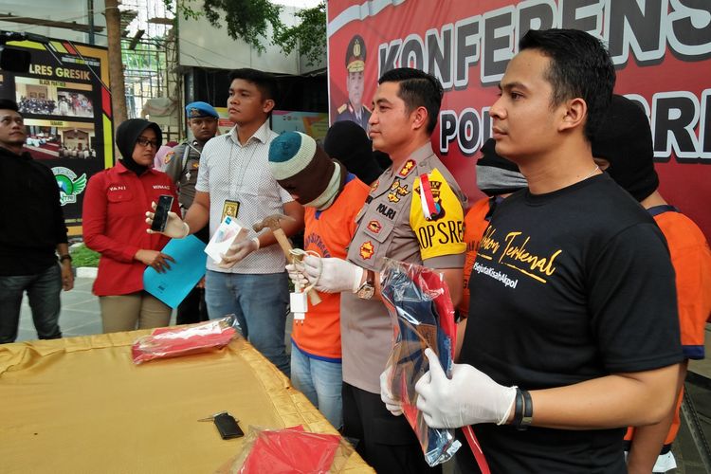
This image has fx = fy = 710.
Any idea how wide the blue folder is, in metres? A rough figure will do.
0.2 metres

Actual length of the red plastic bag @ x=185, y=339, please. In metres, please. A rough figure will do.
0.3 metres

I want to know how far the id card lanyard is from the camera. In metres, please. A rough figure will do.
2.7 metres

Planning a pinch grasp: is the white glove @ x=462, y=396 narrower than the 0.2 metres finger gap? True or false?
True

Estimate, in the real 3D scene, the distance from the id card lanyard @ x=231, y=191 to the blue folder @ x=177, y=271. In metres, please. A rough figure will do.
0.5 metres

